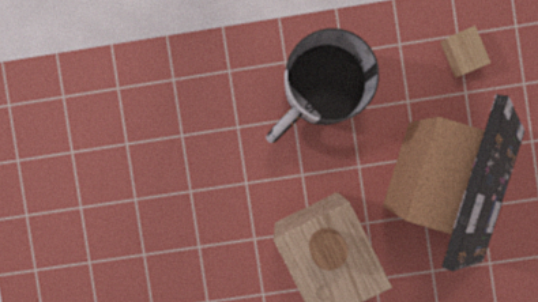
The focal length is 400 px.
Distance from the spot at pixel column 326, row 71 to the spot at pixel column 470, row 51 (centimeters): 12
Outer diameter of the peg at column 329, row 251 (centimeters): 3
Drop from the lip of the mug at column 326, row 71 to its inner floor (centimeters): 6
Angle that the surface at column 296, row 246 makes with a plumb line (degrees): 90
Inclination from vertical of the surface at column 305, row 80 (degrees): 90
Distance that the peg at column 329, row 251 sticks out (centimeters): 2
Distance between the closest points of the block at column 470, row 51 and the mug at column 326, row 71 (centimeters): 8
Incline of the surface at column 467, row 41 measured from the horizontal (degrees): 0
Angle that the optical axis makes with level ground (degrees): 88
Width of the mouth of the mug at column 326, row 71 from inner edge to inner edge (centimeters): 7
